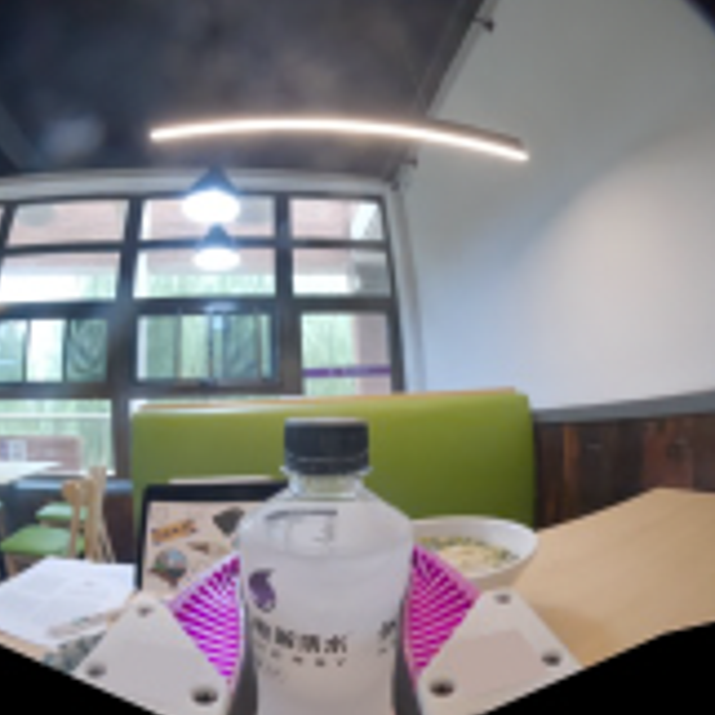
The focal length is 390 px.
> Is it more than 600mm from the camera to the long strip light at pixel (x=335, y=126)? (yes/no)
Yes
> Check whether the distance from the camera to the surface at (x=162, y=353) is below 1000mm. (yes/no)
No
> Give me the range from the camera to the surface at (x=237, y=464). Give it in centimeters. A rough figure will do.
I'd say 107cm.
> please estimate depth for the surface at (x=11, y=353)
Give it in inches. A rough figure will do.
That's 87in.
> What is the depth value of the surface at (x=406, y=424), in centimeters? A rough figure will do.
It's 117cm away.
